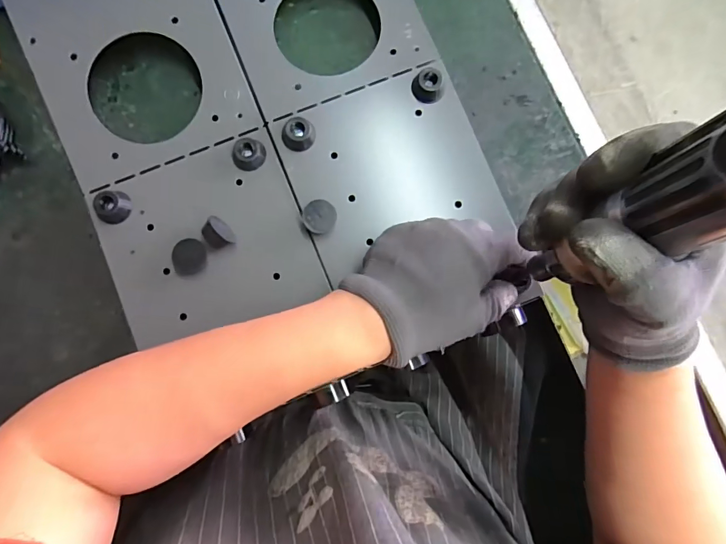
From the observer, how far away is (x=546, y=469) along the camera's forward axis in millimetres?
496

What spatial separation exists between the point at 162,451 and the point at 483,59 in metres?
0.37

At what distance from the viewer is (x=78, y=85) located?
0.31 m

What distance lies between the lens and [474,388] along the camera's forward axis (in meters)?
0.47

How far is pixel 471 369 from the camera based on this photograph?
1.572 ft

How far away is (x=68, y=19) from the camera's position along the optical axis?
1.022 feet

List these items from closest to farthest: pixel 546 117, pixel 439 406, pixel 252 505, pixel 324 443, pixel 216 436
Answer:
pixel 216 436 → pixel 252 505 → pixel 324 443 → pixel 546 117 → pixel 439 406

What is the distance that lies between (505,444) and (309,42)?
1.470 ft

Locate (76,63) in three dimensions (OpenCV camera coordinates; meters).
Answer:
(-0.220, -0.160, 0.311)

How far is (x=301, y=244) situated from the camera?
0.32 m

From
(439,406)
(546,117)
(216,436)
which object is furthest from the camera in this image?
(439,406)

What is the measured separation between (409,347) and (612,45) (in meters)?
0.33

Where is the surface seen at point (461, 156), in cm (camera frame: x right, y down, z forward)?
(7.8, -9.1, 32.7)

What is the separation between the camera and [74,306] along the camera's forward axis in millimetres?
317

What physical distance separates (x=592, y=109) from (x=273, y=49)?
0.891ft

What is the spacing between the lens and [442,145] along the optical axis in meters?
0.33

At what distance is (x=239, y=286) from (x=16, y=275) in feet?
0.59

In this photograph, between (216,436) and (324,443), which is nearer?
(216,436)

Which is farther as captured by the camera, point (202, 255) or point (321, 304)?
point (202, 255)

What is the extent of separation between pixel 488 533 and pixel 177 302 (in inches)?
10.84

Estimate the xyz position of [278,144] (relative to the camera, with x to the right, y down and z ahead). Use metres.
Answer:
(-0.066, -0.100, 0.321)

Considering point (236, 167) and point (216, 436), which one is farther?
point (236, 167)

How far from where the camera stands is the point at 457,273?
0.816 feet
